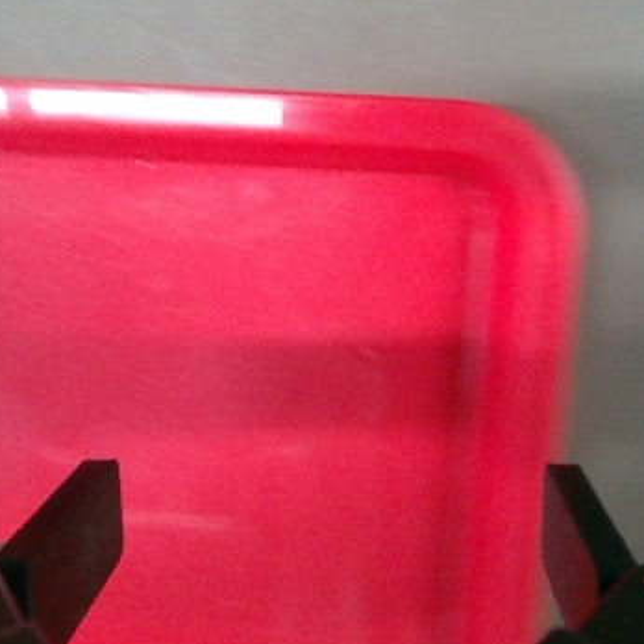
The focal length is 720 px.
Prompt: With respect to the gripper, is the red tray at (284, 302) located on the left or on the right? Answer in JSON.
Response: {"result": "left"}

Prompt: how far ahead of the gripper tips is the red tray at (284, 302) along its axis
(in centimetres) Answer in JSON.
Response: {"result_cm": 8.0}

